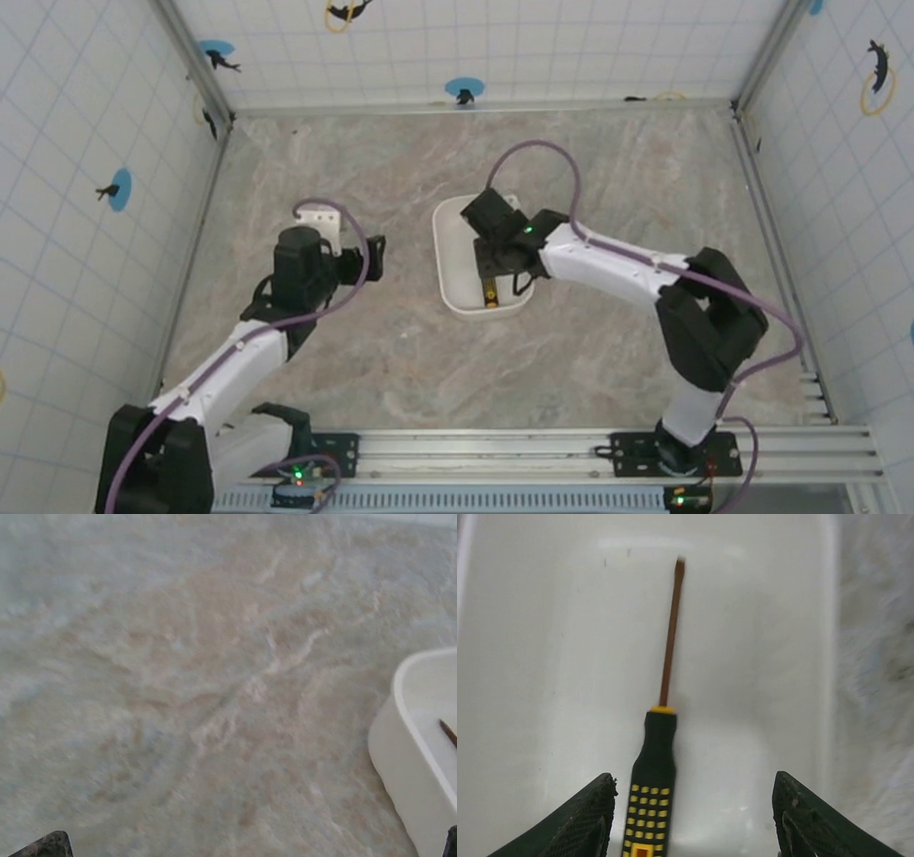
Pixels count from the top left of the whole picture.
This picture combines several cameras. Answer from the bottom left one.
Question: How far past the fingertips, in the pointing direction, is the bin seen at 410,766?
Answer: Roughly 11.8 centimetres.

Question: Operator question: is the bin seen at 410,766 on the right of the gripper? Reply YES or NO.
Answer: YES

